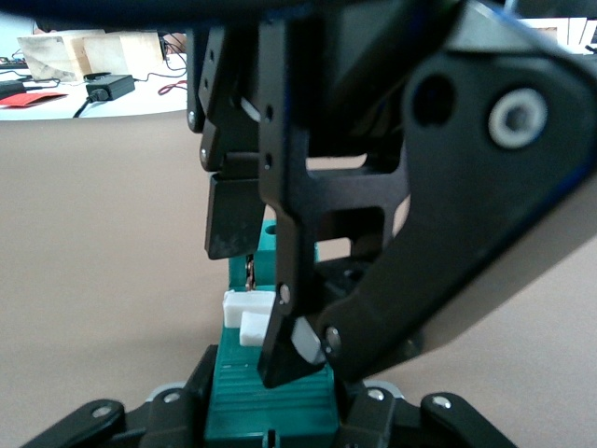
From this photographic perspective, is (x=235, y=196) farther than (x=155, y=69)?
No

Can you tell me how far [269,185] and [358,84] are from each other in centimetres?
3.2

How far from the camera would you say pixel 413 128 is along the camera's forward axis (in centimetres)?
6.2

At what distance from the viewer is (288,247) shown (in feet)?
0.309

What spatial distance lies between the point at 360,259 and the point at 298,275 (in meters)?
0.026

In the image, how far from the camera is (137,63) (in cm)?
88.5

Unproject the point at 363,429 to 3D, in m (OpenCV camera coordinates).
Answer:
(0.016, 0.051, 0.091)

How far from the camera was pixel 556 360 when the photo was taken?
16.1cm

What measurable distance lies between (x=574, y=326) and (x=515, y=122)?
17.8 cm

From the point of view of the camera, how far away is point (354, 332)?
3.23 inches

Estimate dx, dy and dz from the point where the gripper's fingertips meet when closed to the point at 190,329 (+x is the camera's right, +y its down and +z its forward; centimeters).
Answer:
(-4.6, -1.1, 2.0)

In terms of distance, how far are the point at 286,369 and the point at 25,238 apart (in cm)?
25.1

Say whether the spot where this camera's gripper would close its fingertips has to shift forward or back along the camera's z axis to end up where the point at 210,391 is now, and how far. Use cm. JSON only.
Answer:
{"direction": "back", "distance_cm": 3.1}

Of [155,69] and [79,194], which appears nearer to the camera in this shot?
[79,194]

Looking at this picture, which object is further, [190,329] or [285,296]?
[190,329]

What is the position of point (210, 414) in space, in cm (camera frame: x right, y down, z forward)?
(-2.9, 5.9, 11.3)

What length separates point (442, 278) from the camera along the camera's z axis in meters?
0.062

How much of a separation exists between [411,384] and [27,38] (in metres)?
1.074

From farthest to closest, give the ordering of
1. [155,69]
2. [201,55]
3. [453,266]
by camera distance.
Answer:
1. [155,69]
2. [201,55]
3. [453,266]

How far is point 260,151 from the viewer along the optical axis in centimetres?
8.9

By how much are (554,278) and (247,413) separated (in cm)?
19.1

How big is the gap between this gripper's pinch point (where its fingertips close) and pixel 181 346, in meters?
0.050

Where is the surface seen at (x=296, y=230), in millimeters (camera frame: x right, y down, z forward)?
(-1, 1, 91)

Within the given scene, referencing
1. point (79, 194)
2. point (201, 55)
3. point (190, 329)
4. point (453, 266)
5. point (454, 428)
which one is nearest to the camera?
point (453, 266)

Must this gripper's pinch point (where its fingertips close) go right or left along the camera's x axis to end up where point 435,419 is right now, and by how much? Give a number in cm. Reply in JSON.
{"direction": "right", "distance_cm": 4.8}

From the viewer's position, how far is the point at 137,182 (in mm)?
341

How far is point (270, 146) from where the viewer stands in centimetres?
8.5
